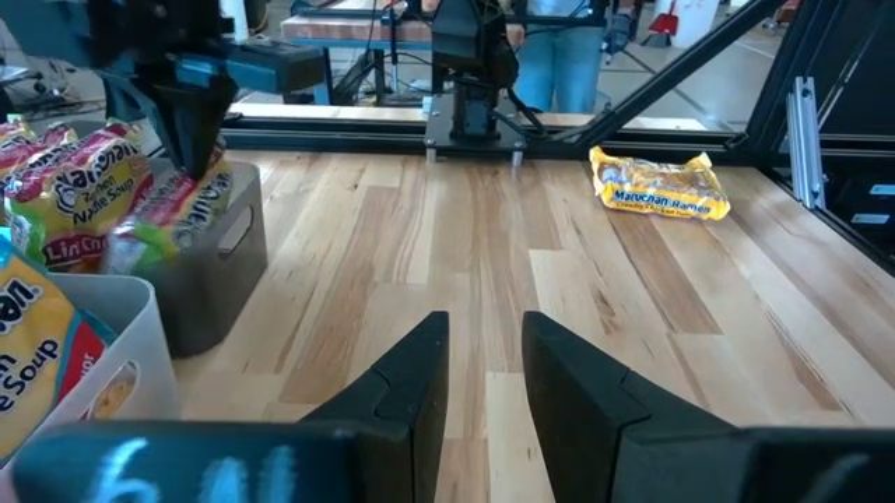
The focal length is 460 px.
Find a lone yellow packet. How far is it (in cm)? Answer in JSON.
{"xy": [657, 187], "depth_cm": 45.2}
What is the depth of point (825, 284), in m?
0.383
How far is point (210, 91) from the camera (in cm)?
27.4
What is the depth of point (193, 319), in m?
0.285
